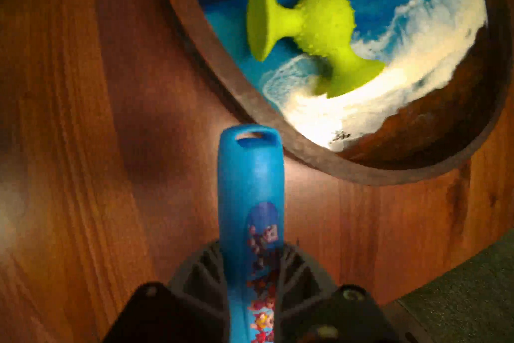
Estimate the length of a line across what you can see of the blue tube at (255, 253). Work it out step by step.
Actual size ≈ 2.6 cm
Opposite edges: (221, 253), (279, 253)
Apparent size = 279 - 221 = 58 px
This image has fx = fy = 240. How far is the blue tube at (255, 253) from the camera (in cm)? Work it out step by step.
Distance from the camera = focal length · actual size / apparent size = 240 · 2.6 / 58 = 10.8 cm
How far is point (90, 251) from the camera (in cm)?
19.7
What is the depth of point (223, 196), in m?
0.10
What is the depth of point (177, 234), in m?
0.21
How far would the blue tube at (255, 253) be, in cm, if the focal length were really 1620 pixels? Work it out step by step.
Distance from the camera = focal length · actual size / apparent size = 1620 · 2.6 / 58 = 72.6 cm
